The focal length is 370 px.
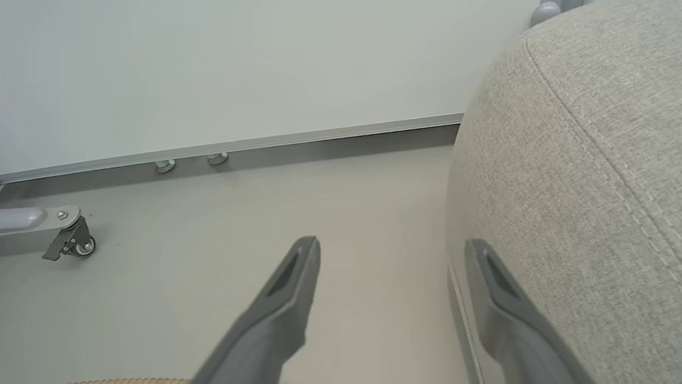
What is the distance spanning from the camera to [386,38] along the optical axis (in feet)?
1.651

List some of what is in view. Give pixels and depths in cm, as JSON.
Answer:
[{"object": "caster", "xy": [71, 237], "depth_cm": 57.9}]

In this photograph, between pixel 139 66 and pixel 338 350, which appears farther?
pixel 139 66

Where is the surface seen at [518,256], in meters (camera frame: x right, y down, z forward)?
(0.093, 0.034, 0.181)

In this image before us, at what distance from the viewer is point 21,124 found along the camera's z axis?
60.6 cm

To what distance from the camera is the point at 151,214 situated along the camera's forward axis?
0.659 m

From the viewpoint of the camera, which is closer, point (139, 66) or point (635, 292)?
point (635, 292)

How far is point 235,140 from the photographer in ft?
2.062

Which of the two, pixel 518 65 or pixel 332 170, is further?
pixel 332 170

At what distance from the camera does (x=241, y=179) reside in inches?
26.73

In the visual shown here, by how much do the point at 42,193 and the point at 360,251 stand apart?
0.665 metres

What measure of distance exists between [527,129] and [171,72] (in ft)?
1.653

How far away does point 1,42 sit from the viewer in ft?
1.682

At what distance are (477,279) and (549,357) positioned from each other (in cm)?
2.9

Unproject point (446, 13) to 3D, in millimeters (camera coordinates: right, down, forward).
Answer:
(138, -232, 477)

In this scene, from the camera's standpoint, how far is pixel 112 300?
54.8 cm

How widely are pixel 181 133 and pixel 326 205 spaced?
259 mm

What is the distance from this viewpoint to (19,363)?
0.503 m
